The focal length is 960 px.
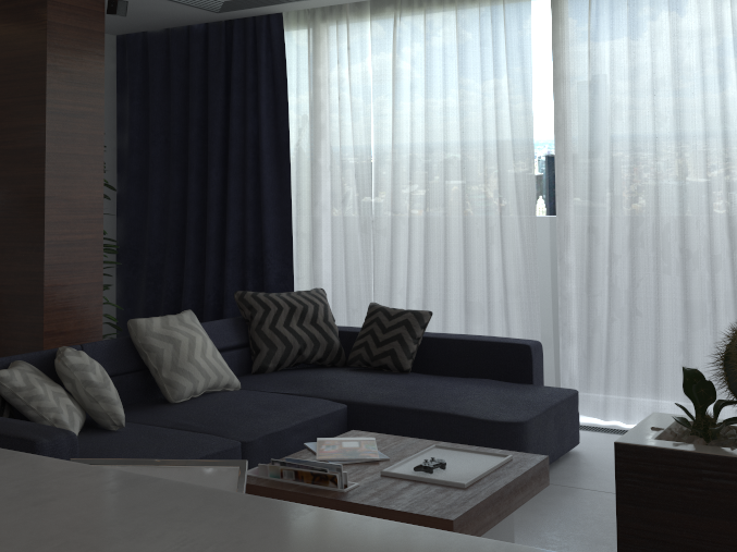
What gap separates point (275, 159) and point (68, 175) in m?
1.55

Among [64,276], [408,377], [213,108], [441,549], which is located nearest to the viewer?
[441,549]

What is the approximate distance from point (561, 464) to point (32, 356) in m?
2.47

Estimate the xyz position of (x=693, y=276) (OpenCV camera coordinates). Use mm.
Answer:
(1738, -8, 5263)

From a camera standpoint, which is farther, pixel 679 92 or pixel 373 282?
pixel 373 282

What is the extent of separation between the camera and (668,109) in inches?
208

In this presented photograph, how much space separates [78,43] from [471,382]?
9.75 feet

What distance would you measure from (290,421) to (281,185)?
2.60 m

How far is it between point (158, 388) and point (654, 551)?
12.9ft

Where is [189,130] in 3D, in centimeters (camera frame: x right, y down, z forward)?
(-129, -105, 684)

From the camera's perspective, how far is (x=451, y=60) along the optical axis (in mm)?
5947

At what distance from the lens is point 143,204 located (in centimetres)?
719

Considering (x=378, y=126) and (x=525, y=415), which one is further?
(x=378, y=126)

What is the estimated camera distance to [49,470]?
1.76 metres

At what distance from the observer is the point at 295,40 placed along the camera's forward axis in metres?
6.52

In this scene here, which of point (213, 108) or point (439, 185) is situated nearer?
point (439, 185)

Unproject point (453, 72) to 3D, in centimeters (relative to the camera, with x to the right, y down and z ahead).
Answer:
(54, -127, 595)

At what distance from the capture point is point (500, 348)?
520 cm

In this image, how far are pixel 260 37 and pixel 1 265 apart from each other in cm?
230

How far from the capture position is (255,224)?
263 inches

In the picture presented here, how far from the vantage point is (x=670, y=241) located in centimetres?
535

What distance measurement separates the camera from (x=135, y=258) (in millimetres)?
7238

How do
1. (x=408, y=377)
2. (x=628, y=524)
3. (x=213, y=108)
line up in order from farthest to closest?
(x=213, y=108), (x=408, y=377), (x=628, y=524)
